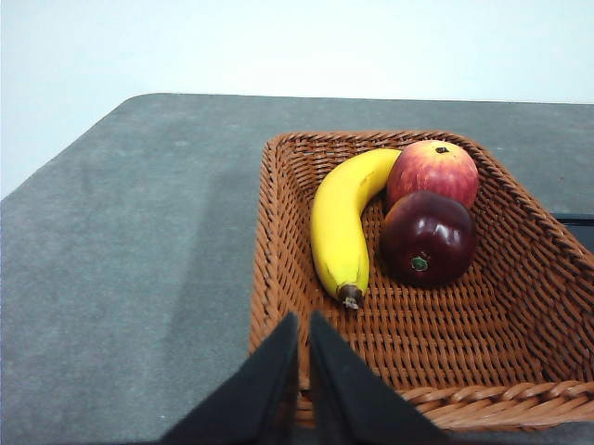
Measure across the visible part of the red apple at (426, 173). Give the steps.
True size ≈ 6.7 cm
Opposite edges: (390, 173), (478, 174)
Apparent size = sqrt((478 - 390)^2 + (174 - 173)^2) = 88 px
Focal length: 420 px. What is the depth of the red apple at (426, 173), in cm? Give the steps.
Depth = focal length * true size / apparent size = 420 * 6.7 / 88 = 32.0 cm
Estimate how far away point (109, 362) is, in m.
0.248
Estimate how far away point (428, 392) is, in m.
0.169
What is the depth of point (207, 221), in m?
0.377
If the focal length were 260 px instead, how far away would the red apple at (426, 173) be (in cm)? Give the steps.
Depth = focal length * true size / apparent size = 260 * 6.7 / 88 = 19.8 cm
